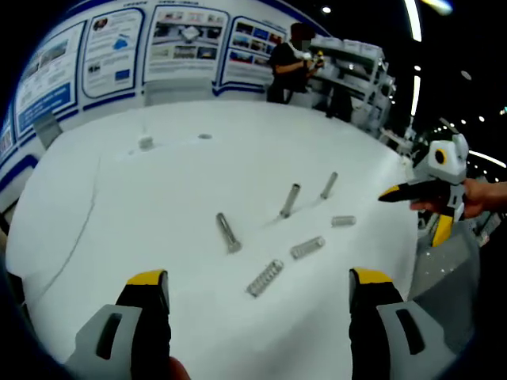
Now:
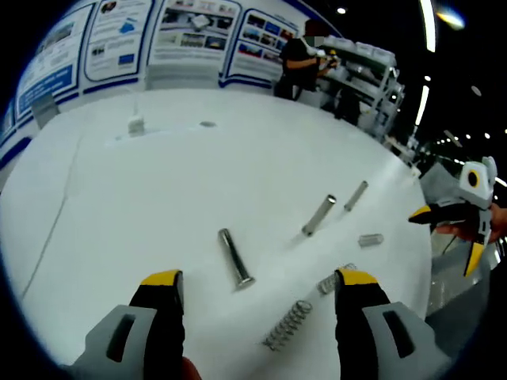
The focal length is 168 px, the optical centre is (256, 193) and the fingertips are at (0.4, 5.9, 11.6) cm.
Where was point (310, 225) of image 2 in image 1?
[286, 208]
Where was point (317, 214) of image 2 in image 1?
[288, 199]
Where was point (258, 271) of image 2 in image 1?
[245, 240]
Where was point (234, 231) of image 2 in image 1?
[227, 215]
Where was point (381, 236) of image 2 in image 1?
[354, 218]
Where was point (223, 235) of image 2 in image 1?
[220, 218]
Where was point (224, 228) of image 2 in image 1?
[220, 212]
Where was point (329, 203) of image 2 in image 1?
[295, 189]
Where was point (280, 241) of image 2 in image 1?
[263, 221]
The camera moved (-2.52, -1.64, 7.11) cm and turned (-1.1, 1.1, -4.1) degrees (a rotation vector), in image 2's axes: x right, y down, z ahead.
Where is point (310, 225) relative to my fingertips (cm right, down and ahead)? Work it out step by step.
In image 1: (286, 208)
Lens distortion: too large to triangulate
Estimated depth ≈ 18.5 cm
Right of the camera ≈ 6.3 cm
Down from the camera ≈ 3.6 cm
Offset = (right, down, depth) - fingertips = (6.3, 3.6, 18.5) - (0.4, 5.9, 11.6) = (5.9, -2.3, 6.9) cm
Between the fingers? no
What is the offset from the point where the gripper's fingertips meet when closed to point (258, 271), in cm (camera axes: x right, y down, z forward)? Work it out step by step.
In image 1: (245, 240)
Lens distortion: too large to triangulate
Estimated depth ≈ 14.5 cm
Right of the camera ≈ 0.2 cm
Down from the camera ≈ 7.3 cm
Offset = (right, down, depth) - fingertips = (0.2, 7.3, 14.5) - (0.4, 5.9, 11.6) = (-0.2, 1.4, 2.9) cm
Between the fingers? no
